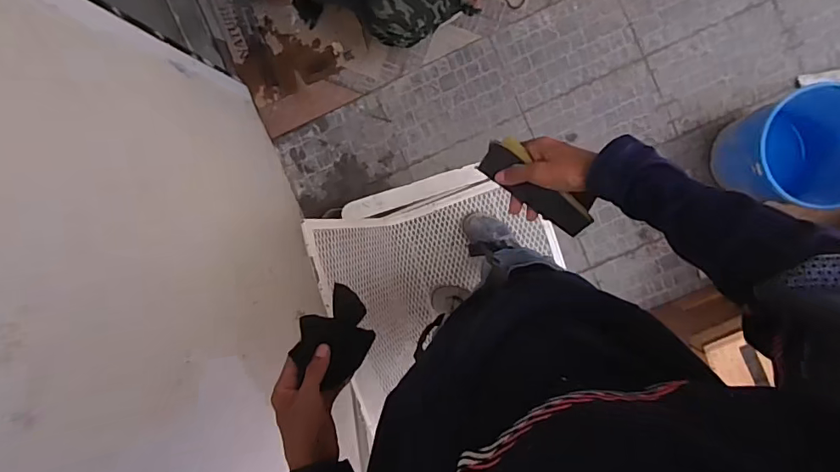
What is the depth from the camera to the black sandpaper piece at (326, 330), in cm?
53.9
